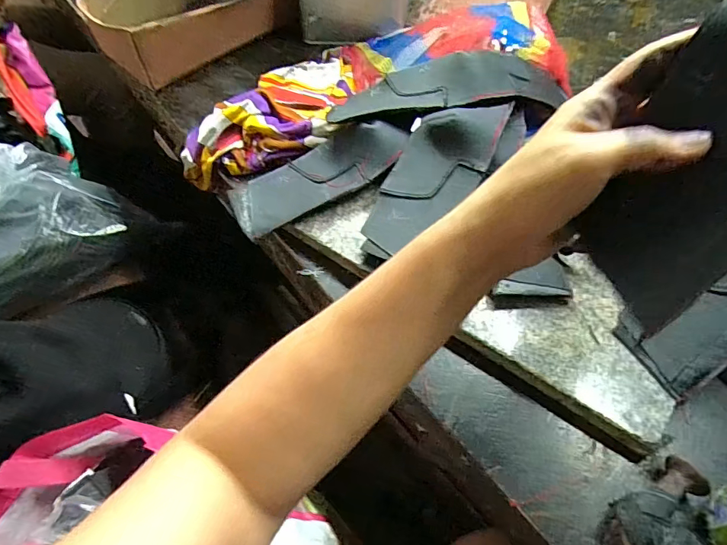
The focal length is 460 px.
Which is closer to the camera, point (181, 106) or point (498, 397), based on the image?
point (498, 397)

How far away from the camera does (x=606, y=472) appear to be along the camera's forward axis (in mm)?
335

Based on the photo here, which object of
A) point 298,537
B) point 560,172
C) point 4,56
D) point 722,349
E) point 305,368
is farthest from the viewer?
point 4,56

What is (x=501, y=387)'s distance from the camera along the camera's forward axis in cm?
37.4

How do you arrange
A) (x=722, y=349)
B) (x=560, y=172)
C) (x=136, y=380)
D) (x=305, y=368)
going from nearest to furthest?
(x=560, y=172)
(x=305, y=368)
(x=722, y=349)
(x=136, y=380)

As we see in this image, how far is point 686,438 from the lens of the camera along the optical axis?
351 millimetres

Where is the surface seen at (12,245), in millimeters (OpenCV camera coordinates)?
(-502, -39, 653)

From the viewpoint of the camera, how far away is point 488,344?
37.6 cm

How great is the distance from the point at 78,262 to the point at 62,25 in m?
0.692

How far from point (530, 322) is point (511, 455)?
0.109m

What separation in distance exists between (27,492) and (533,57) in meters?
0.739

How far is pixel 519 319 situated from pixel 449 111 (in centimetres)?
21.0

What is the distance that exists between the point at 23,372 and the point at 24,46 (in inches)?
24.21

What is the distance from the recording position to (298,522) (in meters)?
0.443

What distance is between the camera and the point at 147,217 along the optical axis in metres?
0.776

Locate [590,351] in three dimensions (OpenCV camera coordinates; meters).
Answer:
(0.183, 0.064, 0.370)

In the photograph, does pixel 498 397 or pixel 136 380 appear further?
pixel 136 380

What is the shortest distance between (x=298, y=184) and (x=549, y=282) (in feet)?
0.859

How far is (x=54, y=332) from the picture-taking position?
504 mm

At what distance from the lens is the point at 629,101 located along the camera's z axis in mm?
229

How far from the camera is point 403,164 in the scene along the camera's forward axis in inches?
17.87

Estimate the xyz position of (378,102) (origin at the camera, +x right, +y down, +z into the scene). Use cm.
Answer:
(1.6, -18.6, 49.8)

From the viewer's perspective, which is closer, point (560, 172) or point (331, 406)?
point (560, 172)
